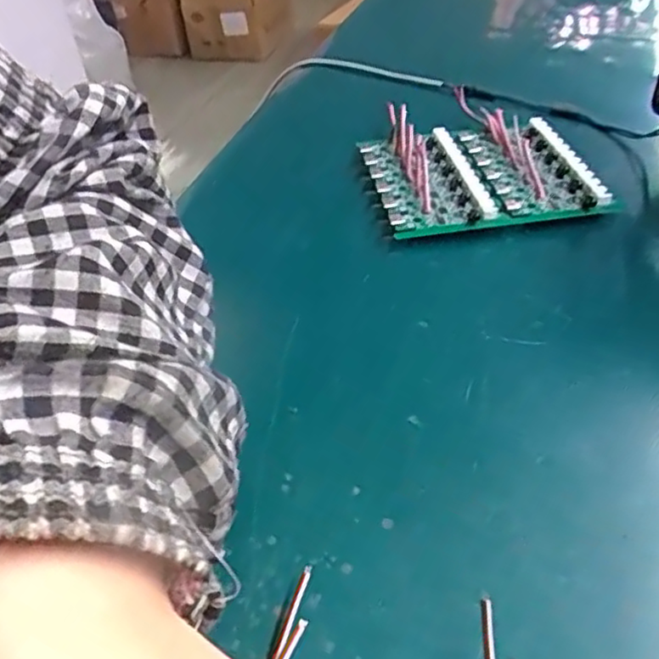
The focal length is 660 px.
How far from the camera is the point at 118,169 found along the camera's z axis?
0.850 ft

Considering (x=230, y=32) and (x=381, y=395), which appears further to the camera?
(x=230, y=32)

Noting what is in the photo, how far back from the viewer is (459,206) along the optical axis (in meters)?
0.359

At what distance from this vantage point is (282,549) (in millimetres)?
224

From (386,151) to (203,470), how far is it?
0.943 ft

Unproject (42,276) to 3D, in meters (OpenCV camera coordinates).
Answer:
(-0.086, -0.016, 0.197)

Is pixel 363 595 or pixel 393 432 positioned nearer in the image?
pixel 363 595

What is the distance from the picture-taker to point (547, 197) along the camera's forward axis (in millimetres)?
367

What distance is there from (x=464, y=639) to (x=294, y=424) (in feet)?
0.337

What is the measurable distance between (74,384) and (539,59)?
550 millimetres

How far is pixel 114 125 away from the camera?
0.901ft

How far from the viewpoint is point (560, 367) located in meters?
0.287

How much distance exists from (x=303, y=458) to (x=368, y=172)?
217 mm

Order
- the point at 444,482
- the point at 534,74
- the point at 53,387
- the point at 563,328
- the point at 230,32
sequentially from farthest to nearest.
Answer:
the point at 230,32 > the point at 534,74 > the point at 563,328 > the point at 444,482 > the point at 53,387

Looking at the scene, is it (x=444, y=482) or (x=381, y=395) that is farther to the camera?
(x=381, y=395)

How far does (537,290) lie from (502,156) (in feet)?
0.395

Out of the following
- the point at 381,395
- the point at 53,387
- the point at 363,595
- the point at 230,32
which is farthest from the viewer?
the point at 230,32

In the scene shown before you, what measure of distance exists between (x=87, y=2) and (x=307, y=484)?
225.6 cm

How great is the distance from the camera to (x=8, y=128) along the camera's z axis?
0.241m

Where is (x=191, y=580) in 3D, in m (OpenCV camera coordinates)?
(-0.032, 0.058, 0.153)

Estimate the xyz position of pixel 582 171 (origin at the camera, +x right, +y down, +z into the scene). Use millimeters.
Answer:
(145, -91, 377)

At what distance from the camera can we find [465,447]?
254 millimetres

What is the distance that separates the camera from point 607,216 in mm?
358
